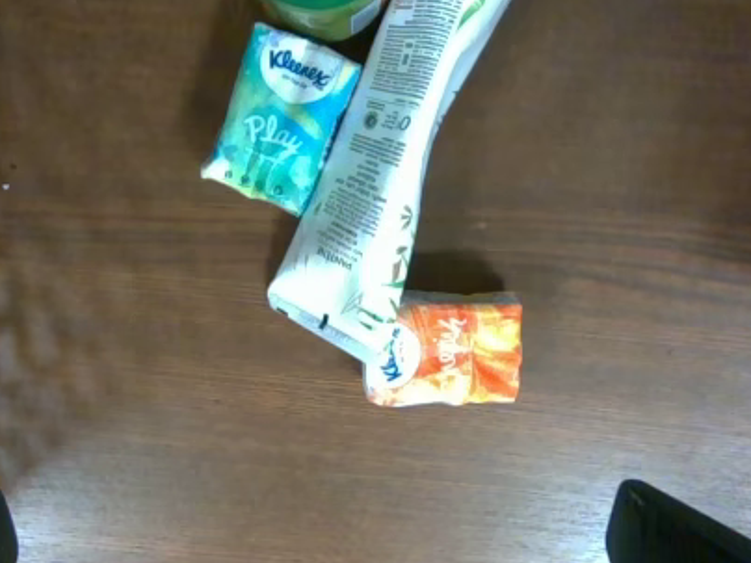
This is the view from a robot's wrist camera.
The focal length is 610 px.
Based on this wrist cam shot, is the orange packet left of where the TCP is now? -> no
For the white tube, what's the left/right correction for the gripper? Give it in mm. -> right by 10mm
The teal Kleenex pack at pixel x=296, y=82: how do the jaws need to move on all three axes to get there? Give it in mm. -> left by 9mm; up by 43mm; forward by 214mm
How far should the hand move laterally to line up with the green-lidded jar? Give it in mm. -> right by 5mm
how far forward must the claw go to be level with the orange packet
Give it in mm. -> 180mm
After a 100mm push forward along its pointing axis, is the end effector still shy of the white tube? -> yes
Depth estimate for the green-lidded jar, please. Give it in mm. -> 224mm
